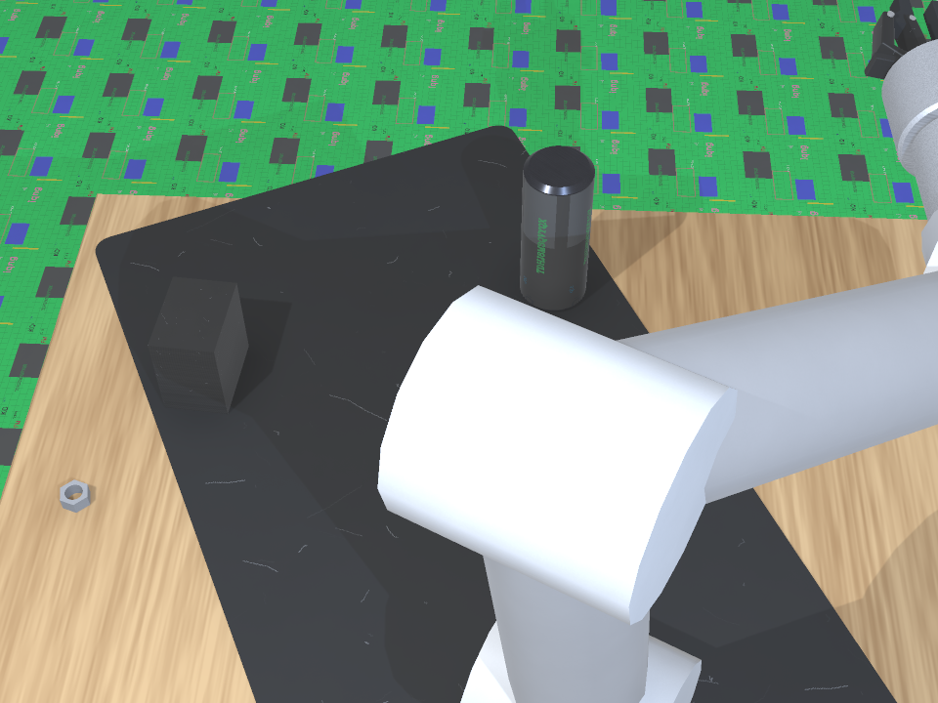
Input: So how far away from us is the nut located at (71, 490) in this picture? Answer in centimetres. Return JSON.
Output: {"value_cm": 103.5}
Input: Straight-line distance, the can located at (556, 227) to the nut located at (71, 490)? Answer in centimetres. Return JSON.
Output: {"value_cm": 40.1}
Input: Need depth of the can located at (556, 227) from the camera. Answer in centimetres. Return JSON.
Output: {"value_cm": 106.9}
